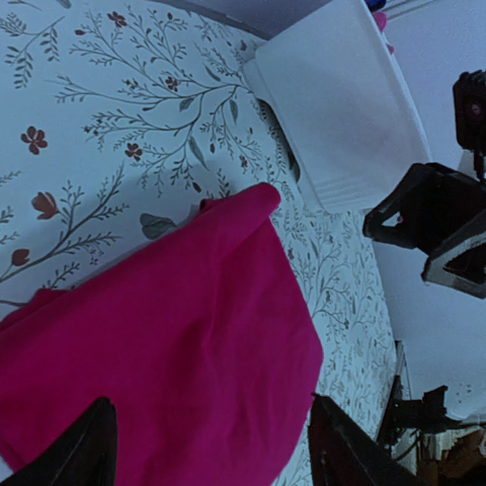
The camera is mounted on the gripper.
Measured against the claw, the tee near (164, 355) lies left.
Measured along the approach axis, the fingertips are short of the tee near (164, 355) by 7.7 cm.
